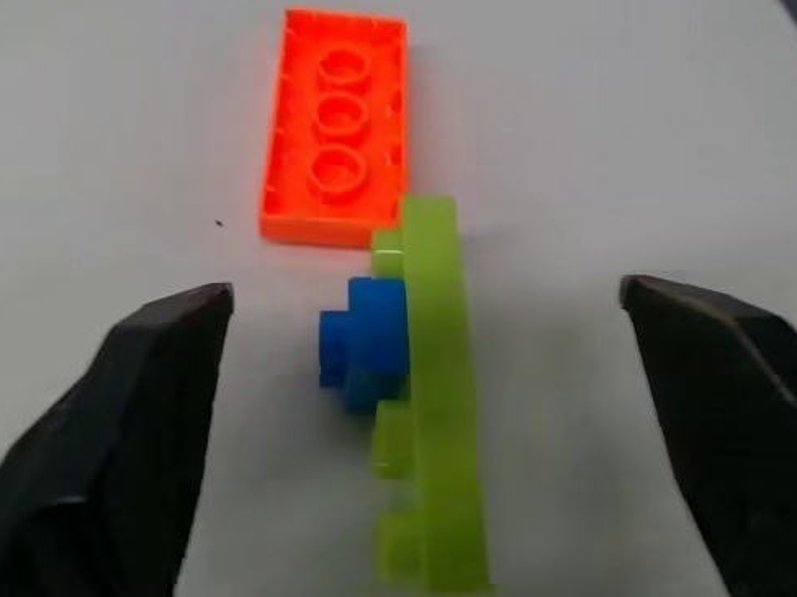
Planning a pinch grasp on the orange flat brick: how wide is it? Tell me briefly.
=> It's about 3.3 cm across.
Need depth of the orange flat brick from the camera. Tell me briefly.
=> I'd say 15.1 cm.
